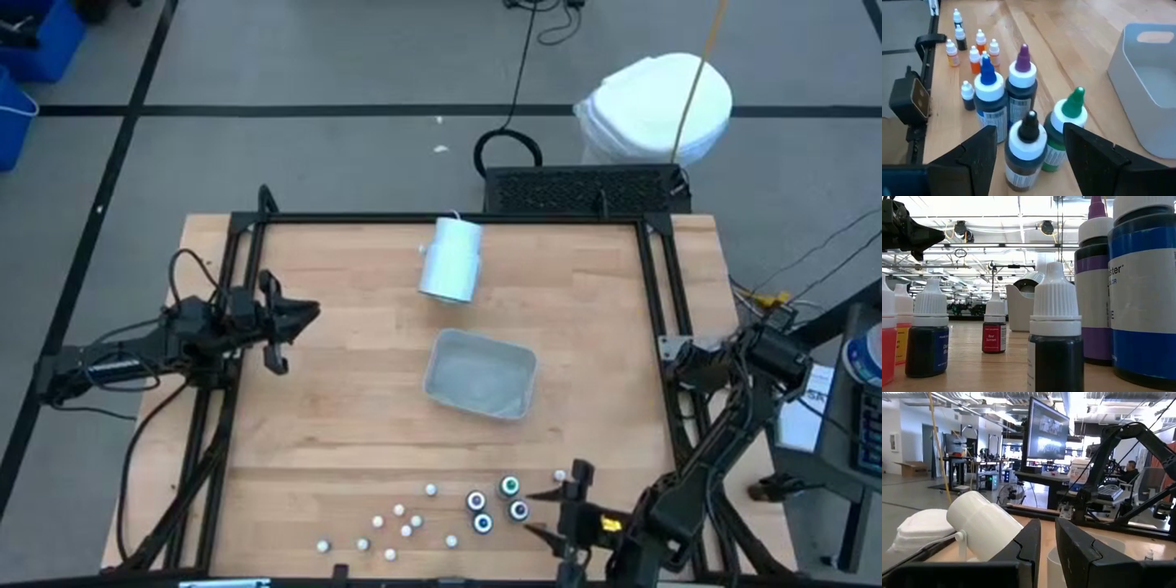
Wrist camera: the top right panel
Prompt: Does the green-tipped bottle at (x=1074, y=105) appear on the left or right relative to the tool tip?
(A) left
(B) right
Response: B

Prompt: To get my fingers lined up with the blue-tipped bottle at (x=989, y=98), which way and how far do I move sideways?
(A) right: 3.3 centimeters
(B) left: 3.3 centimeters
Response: B

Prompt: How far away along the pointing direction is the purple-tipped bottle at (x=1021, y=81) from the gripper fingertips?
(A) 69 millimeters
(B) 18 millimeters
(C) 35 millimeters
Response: A

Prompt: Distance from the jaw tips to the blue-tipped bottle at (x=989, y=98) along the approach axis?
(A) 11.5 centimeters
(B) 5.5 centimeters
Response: B

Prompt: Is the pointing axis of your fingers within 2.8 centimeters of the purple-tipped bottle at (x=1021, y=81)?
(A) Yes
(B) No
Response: A

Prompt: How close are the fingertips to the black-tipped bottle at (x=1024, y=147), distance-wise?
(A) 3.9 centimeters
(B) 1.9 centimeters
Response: B

